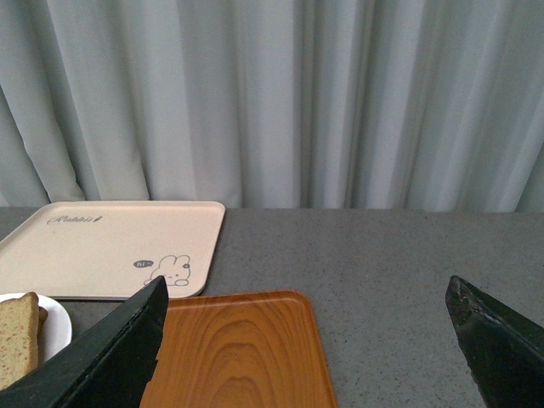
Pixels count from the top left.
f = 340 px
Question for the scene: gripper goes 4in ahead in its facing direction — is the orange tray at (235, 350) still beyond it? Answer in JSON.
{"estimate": true}

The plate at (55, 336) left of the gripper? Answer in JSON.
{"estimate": true}

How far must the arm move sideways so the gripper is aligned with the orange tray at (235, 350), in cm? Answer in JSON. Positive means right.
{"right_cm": -5.4}

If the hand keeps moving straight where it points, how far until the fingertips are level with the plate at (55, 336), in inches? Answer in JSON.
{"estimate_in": 7.7}

